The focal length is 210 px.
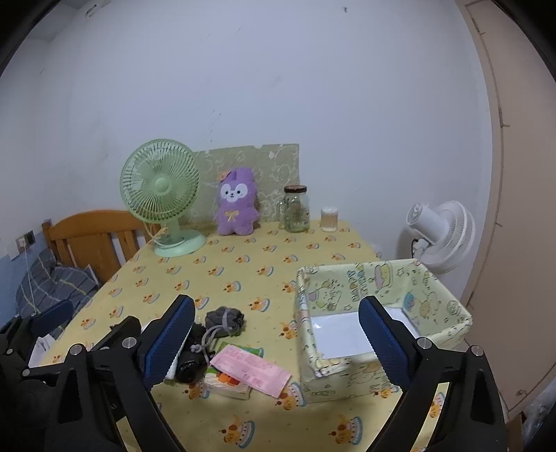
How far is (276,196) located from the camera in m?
0.749

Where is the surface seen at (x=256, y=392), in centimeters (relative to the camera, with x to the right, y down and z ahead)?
(-2.4, 18.5, 21.0)

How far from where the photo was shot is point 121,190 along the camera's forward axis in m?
0.412

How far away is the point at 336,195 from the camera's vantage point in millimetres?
746

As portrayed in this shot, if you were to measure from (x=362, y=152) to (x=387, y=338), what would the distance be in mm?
750

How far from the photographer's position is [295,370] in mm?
241

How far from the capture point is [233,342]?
0.947ft

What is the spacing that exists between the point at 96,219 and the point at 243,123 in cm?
77.0

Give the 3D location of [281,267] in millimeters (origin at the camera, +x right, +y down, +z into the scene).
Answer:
(13, 66, 483)

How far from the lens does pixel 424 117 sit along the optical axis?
61.3 cm

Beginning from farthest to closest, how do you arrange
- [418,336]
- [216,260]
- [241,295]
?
[216,260], [241,295], [418,336]

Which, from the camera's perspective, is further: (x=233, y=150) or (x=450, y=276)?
(x=450, y=276)

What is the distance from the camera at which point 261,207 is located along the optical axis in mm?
764

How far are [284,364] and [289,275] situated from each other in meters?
0.223

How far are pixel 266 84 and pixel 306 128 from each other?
210 millimetres

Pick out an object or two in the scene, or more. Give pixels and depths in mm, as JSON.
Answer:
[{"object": "grey drawstring pouch", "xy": [224, 319], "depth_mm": 288}, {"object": "patterned paper box", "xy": [365, 281], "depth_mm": 290}, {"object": "pink card", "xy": [250, 372], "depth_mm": 209}, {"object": "white floor fan", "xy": [442, 233], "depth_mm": 592}, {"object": "black pouch", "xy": [189, 365], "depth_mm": 205}]

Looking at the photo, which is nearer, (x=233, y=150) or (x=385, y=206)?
(x=233, y=150)

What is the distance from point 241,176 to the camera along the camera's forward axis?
26.65 inches
